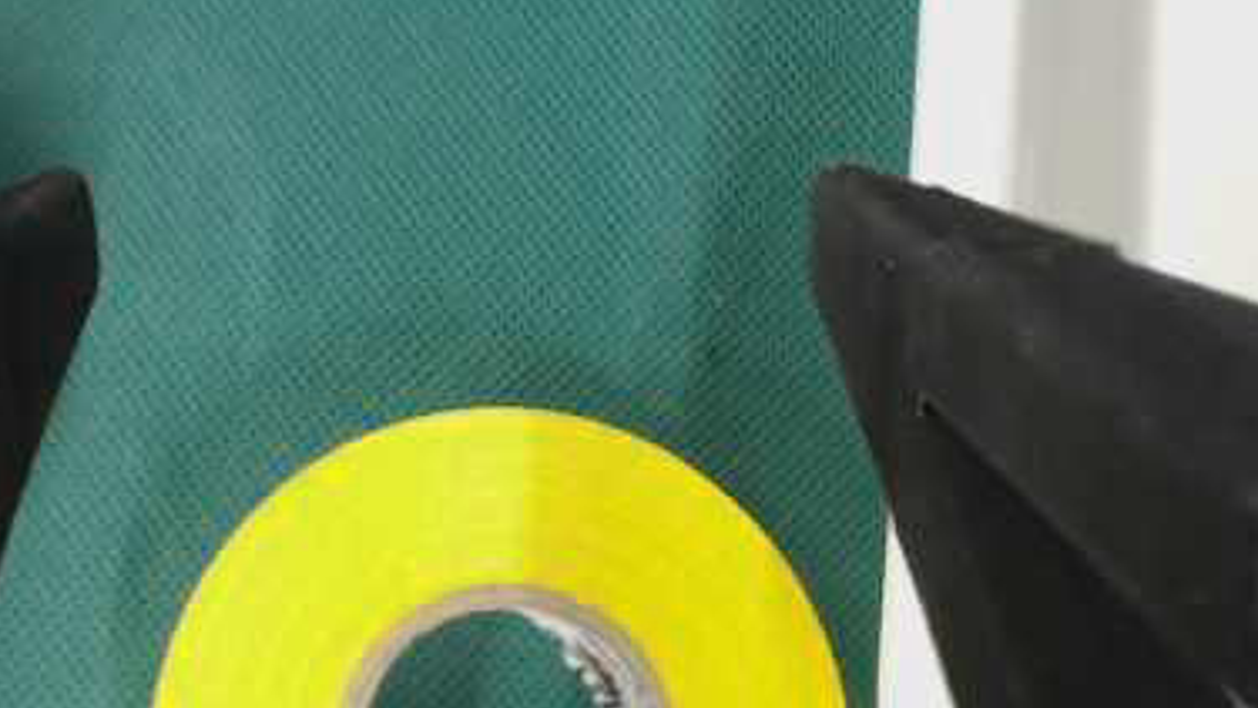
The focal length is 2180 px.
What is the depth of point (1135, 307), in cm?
11.4
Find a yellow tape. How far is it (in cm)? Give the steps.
Location: (270, 692)
Edges: (174, 632), (822, 627)
Size in the image = sqrt((822 - 174)^2 + (632 - 627)^2) = 648 px
Physical size ≈ 6.8 cm
Depth = focal length * physical size / size in the image = 2180 * 6.8 / 648 = 22.9 cm
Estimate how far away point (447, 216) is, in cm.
25.5
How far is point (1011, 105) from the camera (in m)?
0.221
